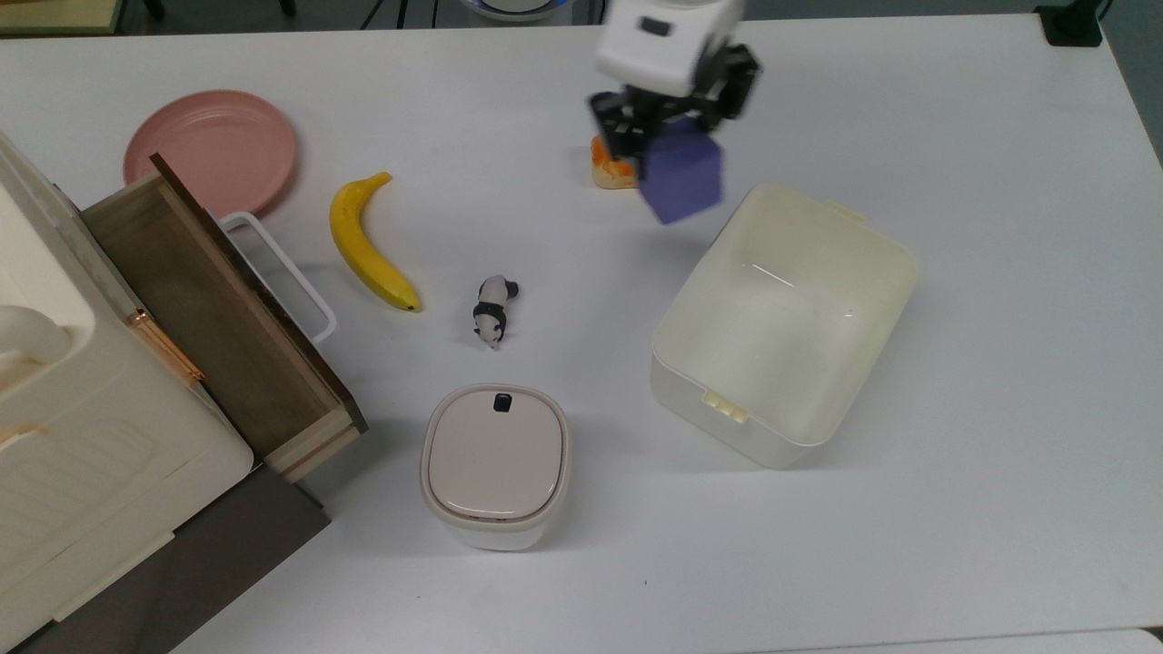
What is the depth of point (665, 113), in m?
0.634
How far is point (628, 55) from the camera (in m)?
0.511
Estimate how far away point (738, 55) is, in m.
0.640
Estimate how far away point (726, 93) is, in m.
0.685
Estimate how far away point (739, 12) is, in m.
0.543
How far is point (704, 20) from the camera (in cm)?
50.8
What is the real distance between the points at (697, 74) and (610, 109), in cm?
7.6
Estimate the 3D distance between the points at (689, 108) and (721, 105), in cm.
4.3
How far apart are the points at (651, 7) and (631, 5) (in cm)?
1.3
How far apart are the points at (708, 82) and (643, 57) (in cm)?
10.1
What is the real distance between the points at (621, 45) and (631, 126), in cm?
16.6
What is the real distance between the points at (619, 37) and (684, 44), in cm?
4.2
